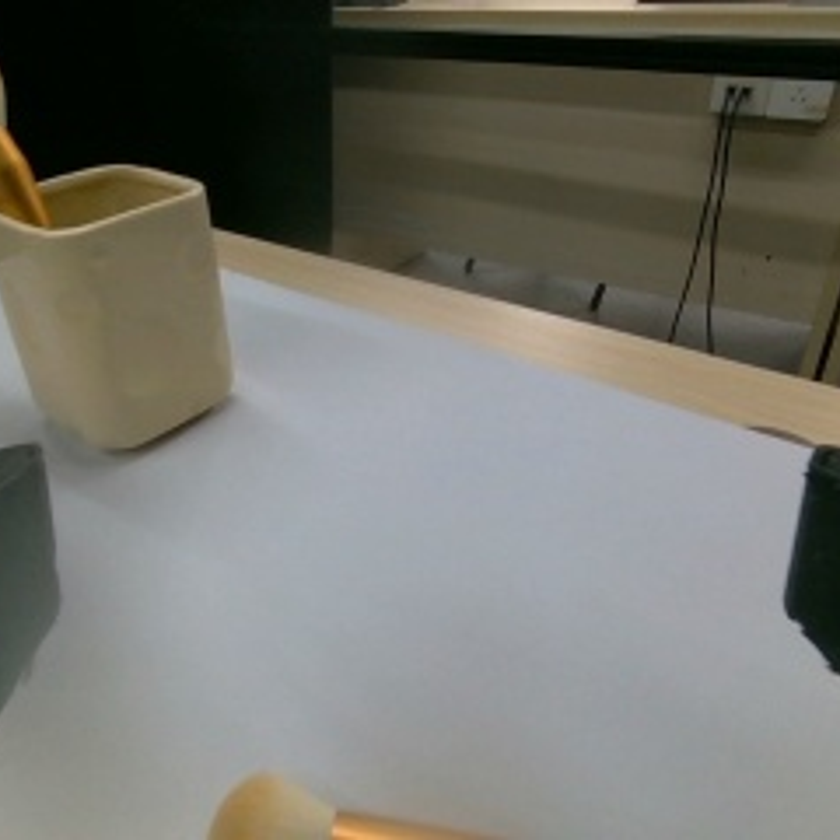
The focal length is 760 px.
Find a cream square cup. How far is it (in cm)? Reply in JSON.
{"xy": [110, 274], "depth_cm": 30.3}
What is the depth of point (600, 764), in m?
0.208
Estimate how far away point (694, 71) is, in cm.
92.3
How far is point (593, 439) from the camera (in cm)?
33.9
